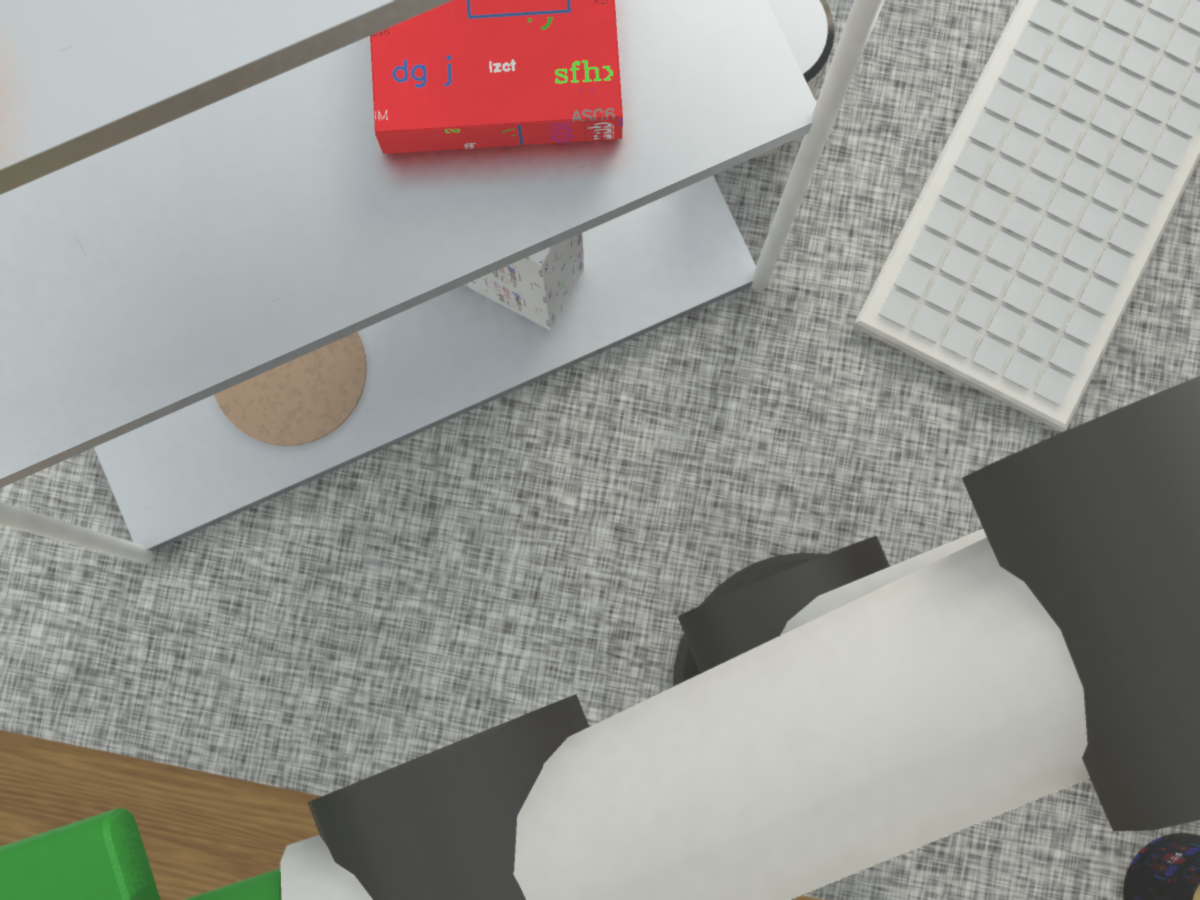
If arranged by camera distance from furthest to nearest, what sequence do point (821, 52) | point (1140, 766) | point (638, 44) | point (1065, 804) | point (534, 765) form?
point (1065, 804) → point (821, 52) → point (638, 44) → point (534, 765) → point (1140, 766)

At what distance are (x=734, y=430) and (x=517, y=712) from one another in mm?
196

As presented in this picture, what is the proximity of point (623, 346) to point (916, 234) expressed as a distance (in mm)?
175

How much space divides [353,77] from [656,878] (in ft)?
1.111

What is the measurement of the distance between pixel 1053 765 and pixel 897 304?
488mm

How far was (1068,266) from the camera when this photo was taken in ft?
3.341

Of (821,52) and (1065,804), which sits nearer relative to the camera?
(821,52)

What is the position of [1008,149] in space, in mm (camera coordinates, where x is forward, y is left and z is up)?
(1027, -228, 168)

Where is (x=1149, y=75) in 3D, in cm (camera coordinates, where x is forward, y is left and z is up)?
(103.6, -31.0, 21.1)

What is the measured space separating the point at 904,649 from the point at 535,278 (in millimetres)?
376

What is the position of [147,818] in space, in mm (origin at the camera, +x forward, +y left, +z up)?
(1669, 411, -335)

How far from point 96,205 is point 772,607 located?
0.354 meters

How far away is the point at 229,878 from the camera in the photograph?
1.662 meters

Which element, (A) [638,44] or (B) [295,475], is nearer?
(A) [638,44]

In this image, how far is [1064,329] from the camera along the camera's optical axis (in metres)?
1.017

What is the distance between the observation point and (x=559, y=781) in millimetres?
635

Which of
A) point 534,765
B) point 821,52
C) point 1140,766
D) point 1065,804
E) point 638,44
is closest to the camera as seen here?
point 1140,766

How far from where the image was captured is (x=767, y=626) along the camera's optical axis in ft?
2.833

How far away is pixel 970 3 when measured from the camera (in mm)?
1056

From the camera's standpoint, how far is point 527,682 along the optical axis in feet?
3.301

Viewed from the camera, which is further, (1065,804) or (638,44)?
(1065,804)

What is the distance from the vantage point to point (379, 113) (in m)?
0.706

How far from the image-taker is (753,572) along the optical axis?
3.212 feet
